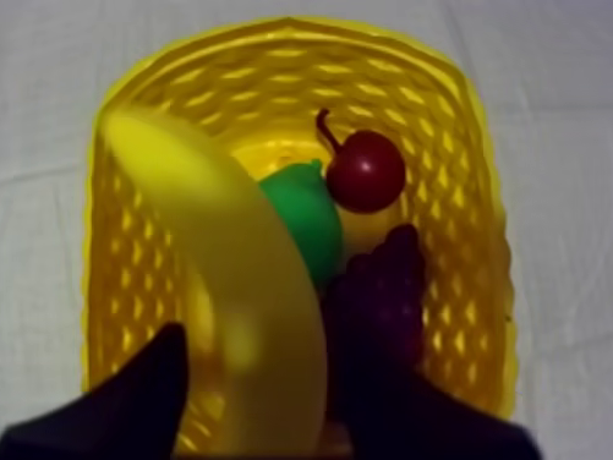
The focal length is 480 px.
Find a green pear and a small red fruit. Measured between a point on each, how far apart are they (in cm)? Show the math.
Green pear: pixel (304, 214), depth ≈ 23.3 cm
Small red fruit: pixel (365, 170), depth ≈ 25.6 cm
Gap in the image plane ≈ 4.3 cm
Depth gap = 25.6 - 23.3 = 2.3 cm
Total distance = sqrt(gap in the image plane^2 + depth gap^2) = sqrt(4.3^2 + 2.3^2) = 4.9 cm
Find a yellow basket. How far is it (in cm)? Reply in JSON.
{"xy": [445, 148], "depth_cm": 23.3}
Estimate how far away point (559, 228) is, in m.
0.286
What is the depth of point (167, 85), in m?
0.219
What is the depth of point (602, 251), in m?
0.281
